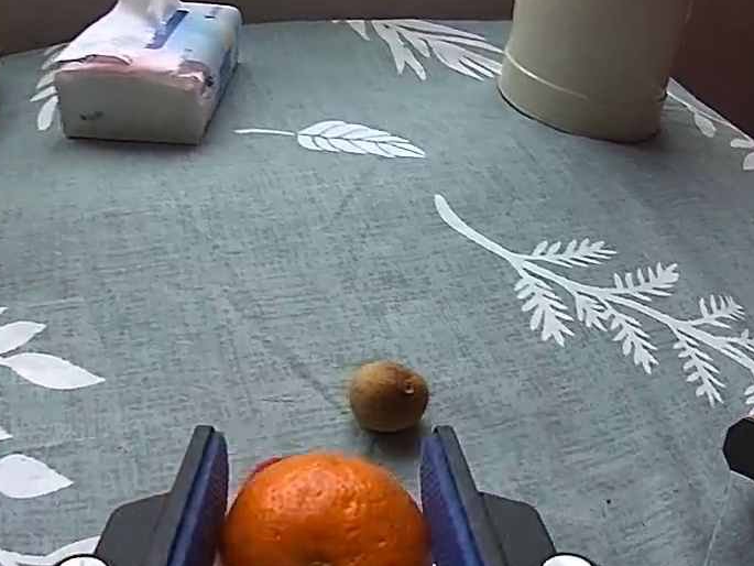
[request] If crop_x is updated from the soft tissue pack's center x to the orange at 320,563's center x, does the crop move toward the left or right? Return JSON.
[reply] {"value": "right"}
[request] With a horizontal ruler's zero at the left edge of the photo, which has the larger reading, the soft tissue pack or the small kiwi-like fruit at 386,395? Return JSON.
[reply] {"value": "the small kiwi-like fruit"}
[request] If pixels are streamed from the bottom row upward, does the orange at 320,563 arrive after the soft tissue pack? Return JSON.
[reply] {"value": "no"}
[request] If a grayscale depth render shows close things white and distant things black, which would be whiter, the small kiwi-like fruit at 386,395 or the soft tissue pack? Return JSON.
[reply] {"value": "the small kiwi-like fruit"}
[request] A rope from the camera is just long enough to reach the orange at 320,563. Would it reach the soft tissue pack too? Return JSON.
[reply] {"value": "no"}
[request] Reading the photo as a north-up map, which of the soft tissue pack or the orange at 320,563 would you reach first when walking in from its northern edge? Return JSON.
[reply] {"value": "the soft tissue pack"}
